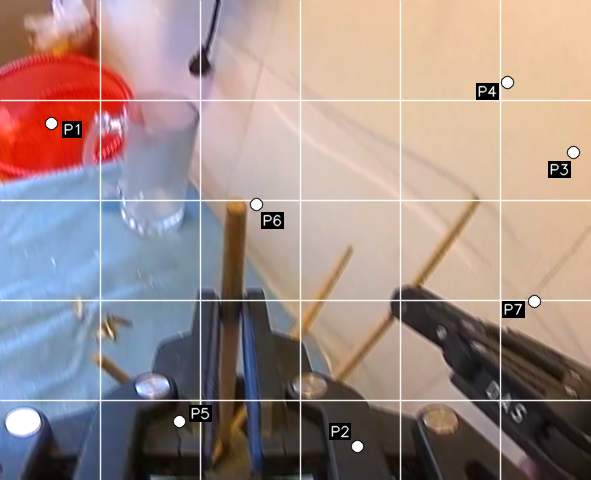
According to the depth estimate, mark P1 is 29.7 inches from the camera.
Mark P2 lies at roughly 2.7 inches from the camera.
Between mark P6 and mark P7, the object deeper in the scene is mark P6.
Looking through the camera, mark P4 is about 12.4 inches away.
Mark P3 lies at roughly 11.4 inches from the camera.
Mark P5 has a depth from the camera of 2.9 inches.
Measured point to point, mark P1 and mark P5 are 34.9 inches apart.
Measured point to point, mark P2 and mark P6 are 23.8 inches apart.
